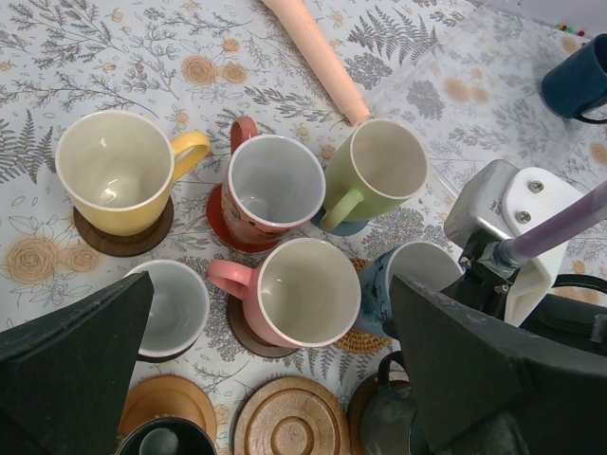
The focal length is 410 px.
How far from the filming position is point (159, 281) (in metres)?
0.324

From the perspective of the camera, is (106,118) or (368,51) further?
(368,51)

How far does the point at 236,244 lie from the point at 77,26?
11.49 inches

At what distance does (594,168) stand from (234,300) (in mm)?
586

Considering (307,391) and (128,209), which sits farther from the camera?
(307,391)

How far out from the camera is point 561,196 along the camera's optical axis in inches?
7.48

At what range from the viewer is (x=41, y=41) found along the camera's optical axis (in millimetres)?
401

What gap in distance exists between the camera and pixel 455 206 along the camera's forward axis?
209 millimetres

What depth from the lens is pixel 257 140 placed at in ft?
1.088

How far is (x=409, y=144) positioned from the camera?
1.310ft

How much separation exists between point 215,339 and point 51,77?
0.310 m

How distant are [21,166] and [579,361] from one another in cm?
42.8

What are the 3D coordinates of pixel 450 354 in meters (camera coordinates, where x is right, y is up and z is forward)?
(0.036, -0.031, 0.101)

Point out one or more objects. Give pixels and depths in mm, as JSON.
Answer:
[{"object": "pink mug", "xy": [303, 288], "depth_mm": 389}]

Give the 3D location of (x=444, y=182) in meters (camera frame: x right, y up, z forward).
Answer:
(0.177, 0.057, 0.530)

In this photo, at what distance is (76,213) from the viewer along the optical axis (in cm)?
36.0

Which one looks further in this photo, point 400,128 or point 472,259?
point 400,128

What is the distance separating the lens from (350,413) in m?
0.391
